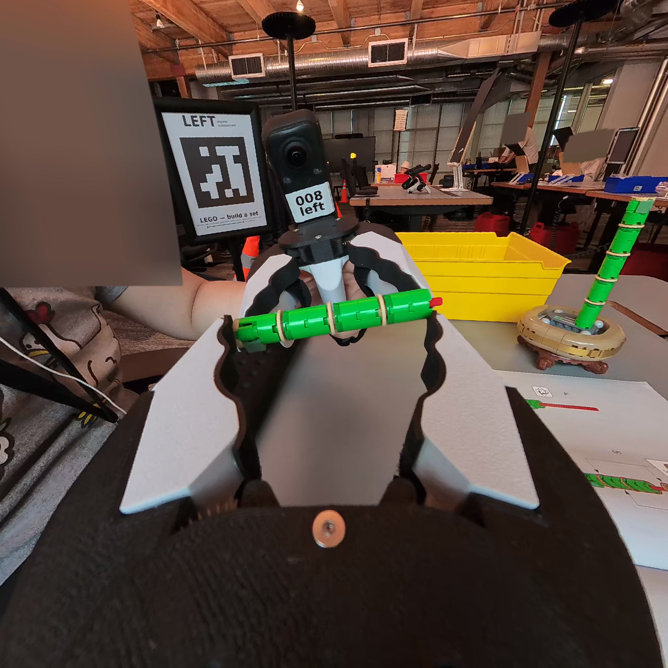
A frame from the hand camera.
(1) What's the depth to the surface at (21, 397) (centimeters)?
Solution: That's 21.4 cm.
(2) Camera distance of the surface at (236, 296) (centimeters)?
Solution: Approximately 39.6 cm.
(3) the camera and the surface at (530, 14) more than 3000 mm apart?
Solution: yes
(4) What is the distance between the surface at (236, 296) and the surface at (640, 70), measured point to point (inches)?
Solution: That's roughly 326.6 in.
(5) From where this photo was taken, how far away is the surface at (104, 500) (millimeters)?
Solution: 58 mm from the camera.
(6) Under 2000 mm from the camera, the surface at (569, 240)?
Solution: no
